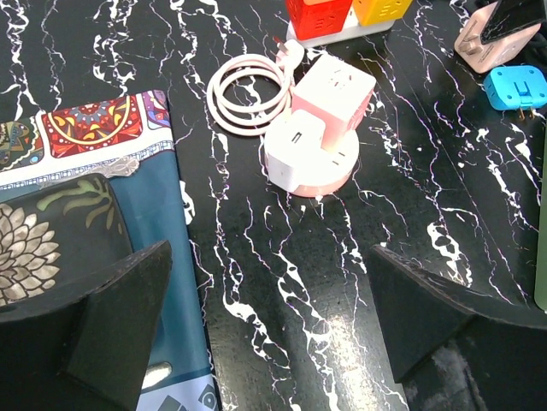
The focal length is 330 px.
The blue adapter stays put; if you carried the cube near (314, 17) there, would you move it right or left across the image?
Right
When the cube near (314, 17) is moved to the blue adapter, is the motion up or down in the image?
Down
